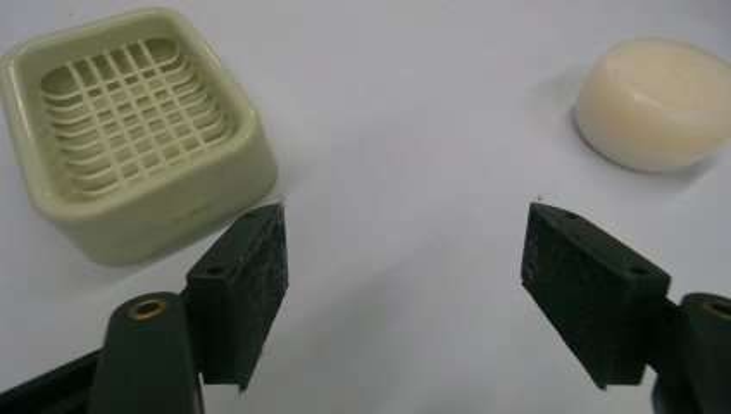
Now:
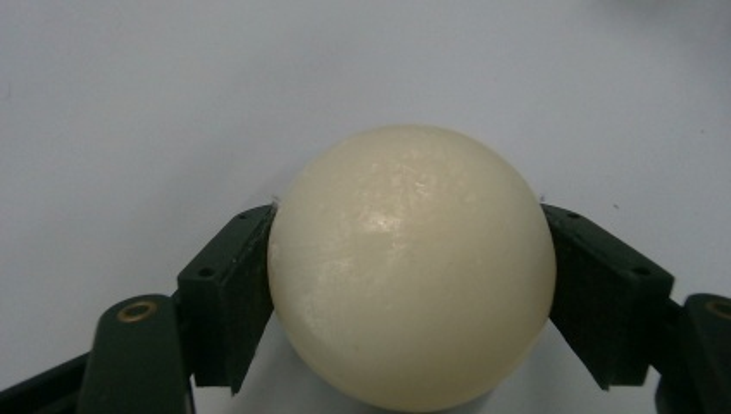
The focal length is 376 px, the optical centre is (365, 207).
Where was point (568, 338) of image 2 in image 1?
on the gripper
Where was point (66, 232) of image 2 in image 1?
[424, 75]
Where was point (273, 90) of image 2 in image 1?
[540, 44]
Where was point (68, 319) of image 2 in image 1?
[429, 109]
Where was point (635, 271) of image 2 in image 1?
on the gripper
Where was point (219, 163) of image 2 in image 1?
[511, 66]
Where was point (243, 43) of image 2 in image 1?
[520, 21]
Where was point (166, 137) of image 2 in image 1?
[478, 50]
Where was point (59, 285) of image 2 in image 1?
[423, 95]
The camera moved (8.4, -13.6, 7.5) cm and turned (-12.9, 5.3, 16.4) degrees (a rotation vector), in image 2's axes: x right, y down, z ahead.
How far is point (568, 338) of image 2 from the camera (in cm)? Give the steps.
Match in image 1: it moves with the camera, so can't triangulate
Depth by eye ≈ 8.2 cm
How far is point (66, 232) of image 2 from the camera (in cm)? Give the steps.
Match in image 1: (424, 75)
Lens distortion: small
Without the rotation = (424, 75) rotated by (12.9, -5.3, -16.4) degrees = (337, -36)
Shift in x = 337 - 66 = 271 px
Pixels from centre = 337 - 365 = -28 px
Depth = (focal length × move right - pixels from centre × move ahead) / shift = (376 × 8.4 - (-28) × 7.5) / 271 = (3158.4 - (-210)) / 271 = 3368.4 / 271 = 12.4 cm
